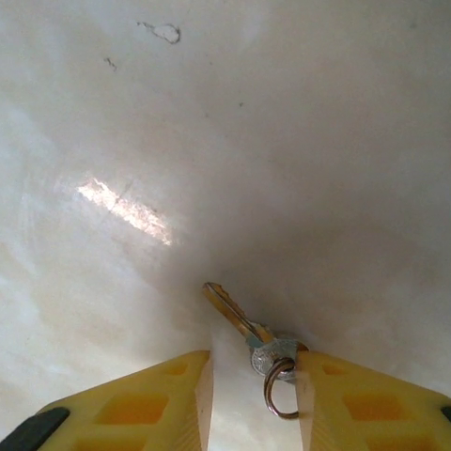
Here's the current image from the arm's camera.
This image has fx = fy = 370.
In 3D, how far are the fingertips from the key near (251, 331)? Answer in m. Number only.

0.011

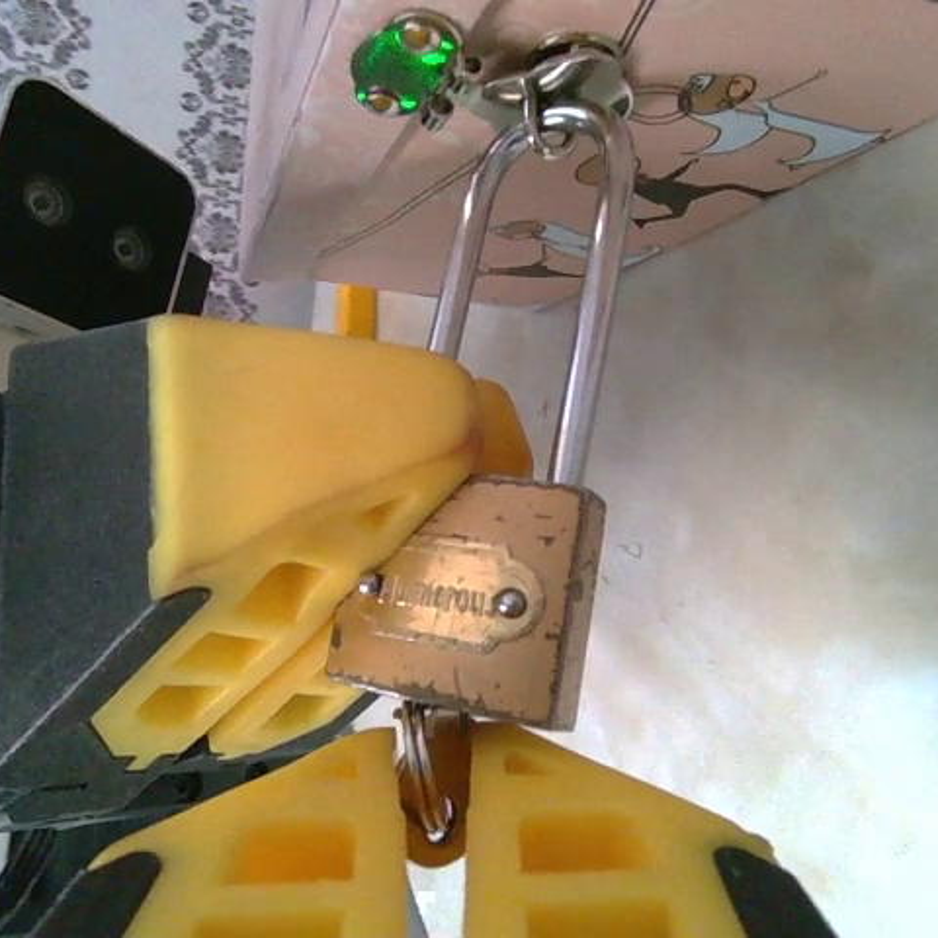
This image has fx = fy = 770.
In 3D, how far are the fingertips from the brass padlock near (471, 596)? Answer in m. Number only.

0.026

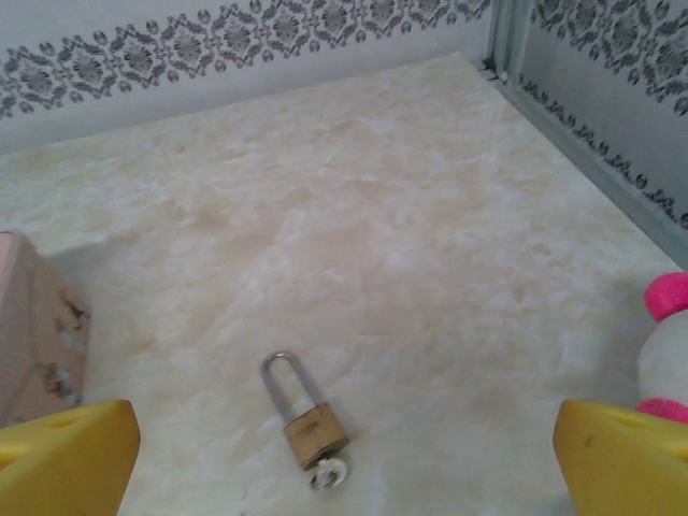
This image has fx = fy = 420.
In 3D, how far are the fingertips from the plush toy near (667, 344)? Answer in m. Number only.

0.188

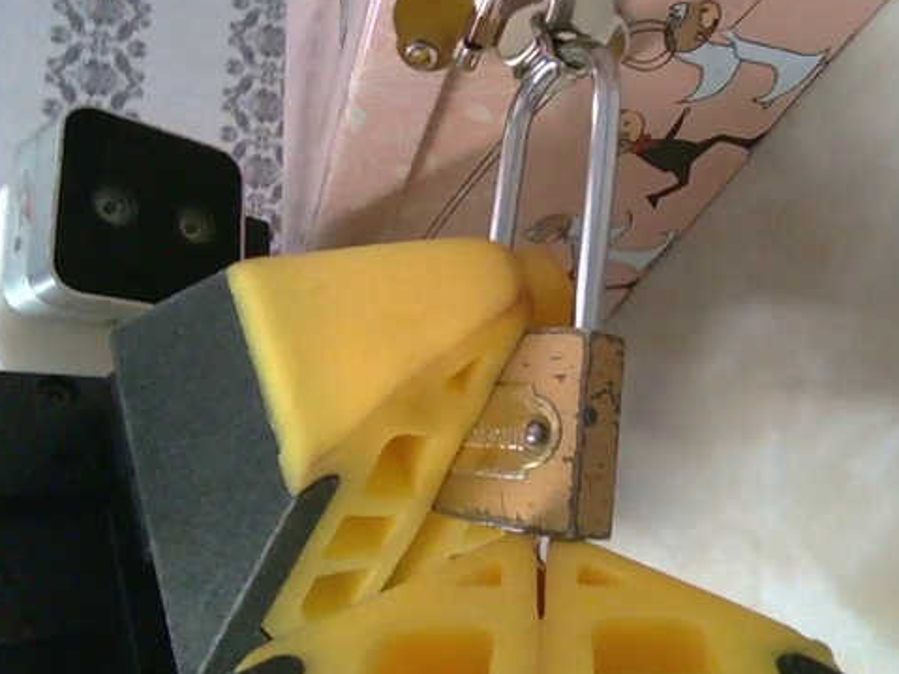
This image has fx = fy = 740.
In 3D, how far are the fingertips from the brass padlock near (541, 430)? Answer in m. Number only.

0.018

